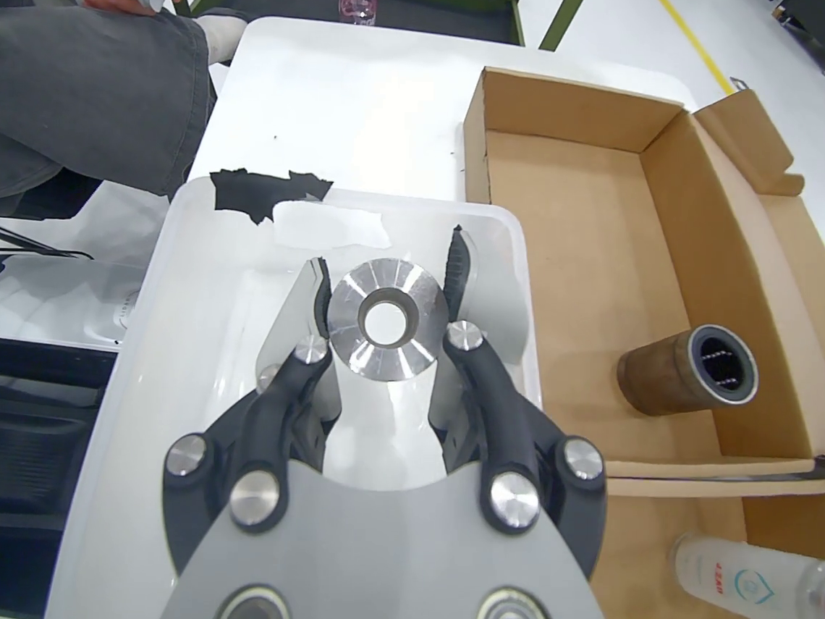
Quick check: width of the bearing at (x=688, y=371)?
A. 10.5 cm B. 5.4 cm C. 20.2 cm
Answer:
B.
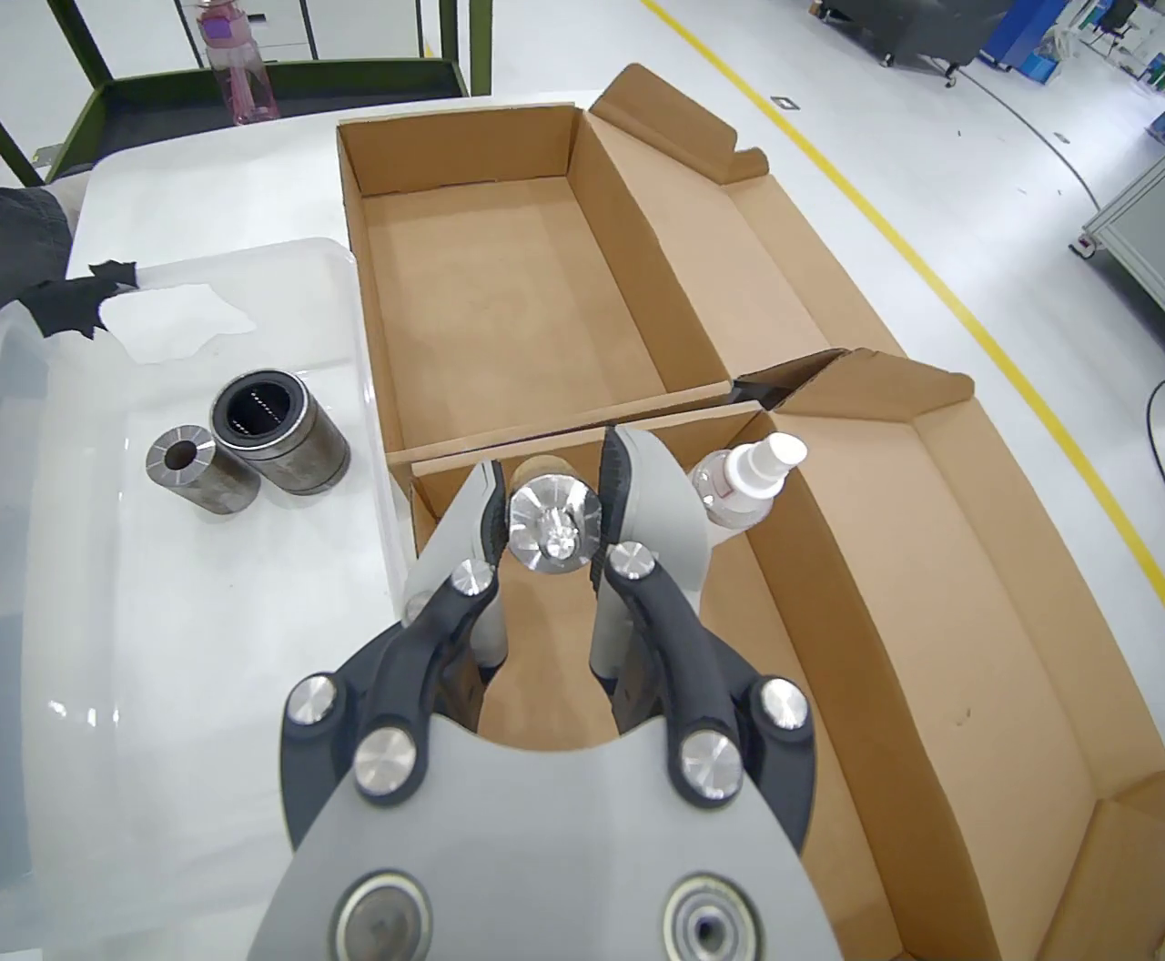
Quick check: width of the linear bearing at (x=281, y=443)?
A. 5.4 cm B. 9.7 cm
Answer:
A.
